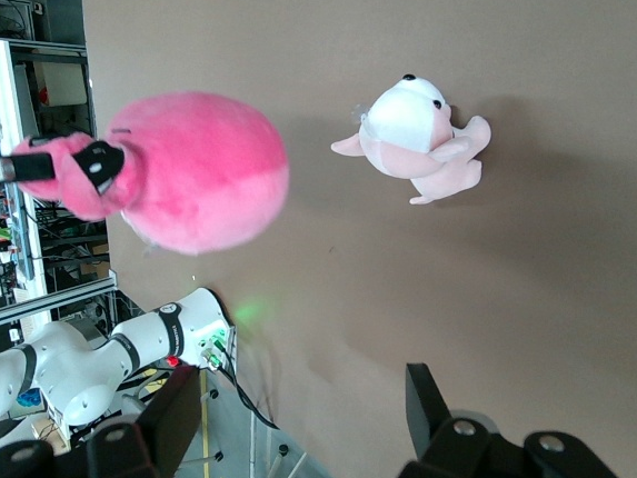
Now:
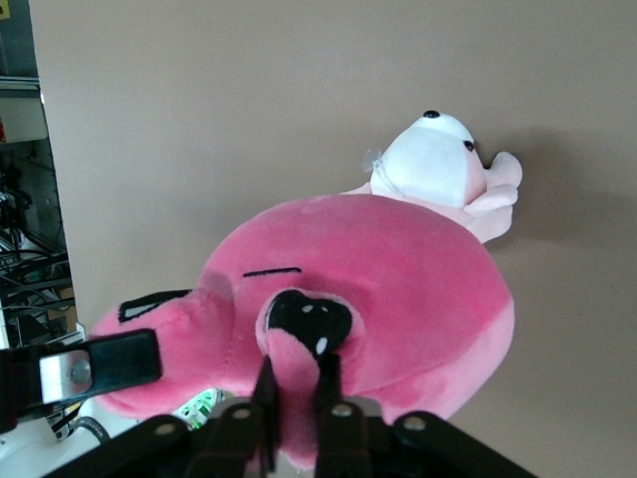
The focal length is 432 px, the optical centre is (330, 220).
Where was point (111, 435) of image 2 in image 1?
[139, 352]
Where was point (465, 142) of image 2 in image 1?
[434, 101]
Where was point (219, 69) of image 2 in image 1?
[246, 38]
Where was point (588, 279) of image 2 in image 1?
[540, 226]
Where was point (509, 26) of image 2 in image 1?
[488, 7]
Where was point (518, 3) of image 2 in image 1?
out of view
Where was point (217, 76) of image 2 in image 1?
[244, 44]
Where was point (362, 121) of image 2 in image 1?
[365, 87]
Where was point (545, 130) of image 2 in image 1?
[512, 98]
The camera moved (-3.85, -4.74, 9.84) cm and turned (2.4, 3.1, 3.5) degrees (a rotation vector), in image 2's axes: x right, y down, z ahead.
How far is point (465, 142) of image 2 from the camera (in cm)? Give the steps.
Match in image 1: (434, 101)
Lens distortion: small
Without the rotation = (434, 101) rotated by (-2.4, -3.1, -3.5) degrees = (402, 116)
Parallax in x = 402 - 465 = -63 px
Pixels from centre = 402 - 330 = 72 px
Depth = (focal length * move right - pixels from centre * move ahead) / parallax = (432 * (-3.85) - 72 * 9.84) / (-63) = (-1663.2 - 708.48) / (-63) = -2371.68 / (-63) = 37.6 cm
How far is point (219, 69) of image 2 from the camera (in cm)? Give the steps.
Match in image 1: (246, 38)
Lens distortion: small
Without the rotation = (246, 38) rotated by (-2.4, -3.1, -3.5) degrees = (213, 63)
Parallax in x = 213 - 219 = -6 px, too small to triangulate
Depth by eye ~ 74.0 cm
